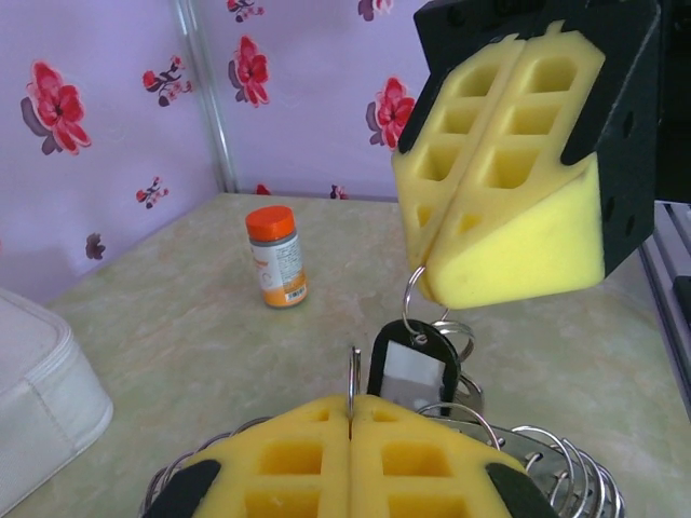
Prompt: Seen from the wrist camera, if the arm fetches the bottle at column 276, row 254 and brings it back to the gripper's starting point, is the trip back a move to the left?
Response: No.

Prompt: Pulling the white case at column 56, row 407 to centre it in the picture: is the trailing edge its left or right side?
Response: Left.

